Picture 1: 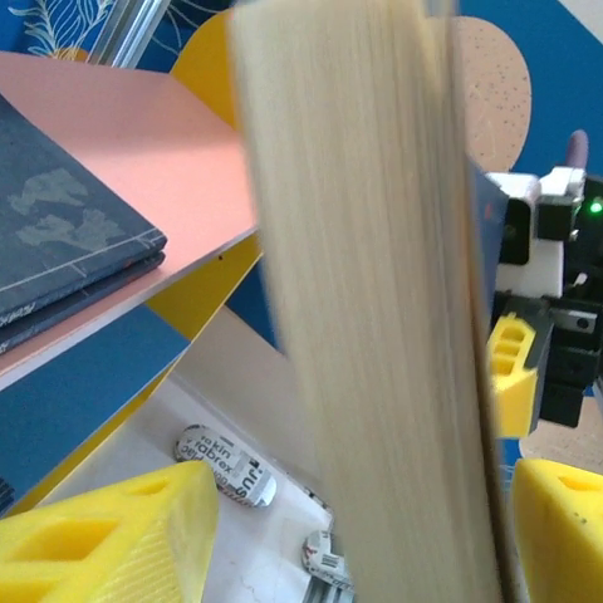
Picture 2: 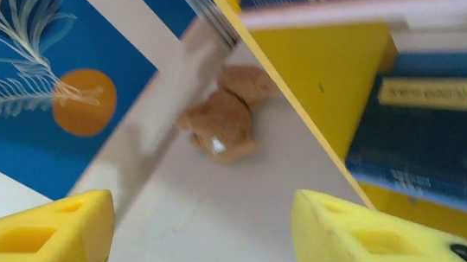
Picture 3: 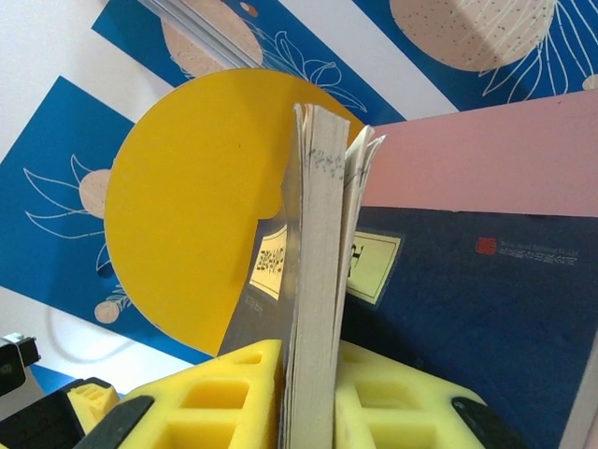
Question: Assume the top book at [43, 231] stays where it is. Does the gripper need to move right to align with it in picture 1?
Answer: No.

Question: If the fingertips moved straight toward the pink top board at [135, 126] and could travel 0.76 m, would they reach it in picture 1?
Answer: Yes.

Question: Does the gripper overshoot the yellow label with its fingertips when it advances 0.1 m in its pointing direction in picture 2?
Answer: No.

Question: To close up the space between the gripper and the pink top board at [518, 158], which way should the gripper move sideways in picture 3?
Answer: right

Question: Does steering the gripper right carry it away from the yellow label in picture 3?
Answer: No.

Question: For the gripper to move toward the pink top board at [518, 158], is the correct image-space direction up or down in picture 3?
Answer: up

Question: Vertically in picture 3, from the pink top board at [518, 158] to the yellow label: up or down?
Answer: down

